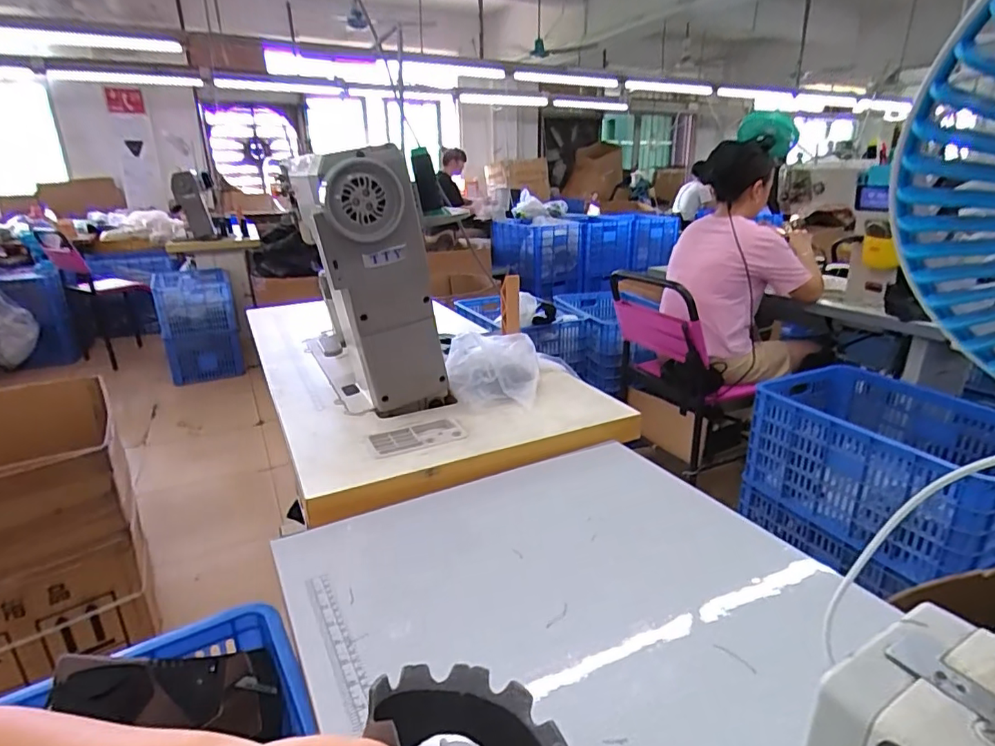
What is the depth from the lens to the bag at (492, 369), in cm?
100.7
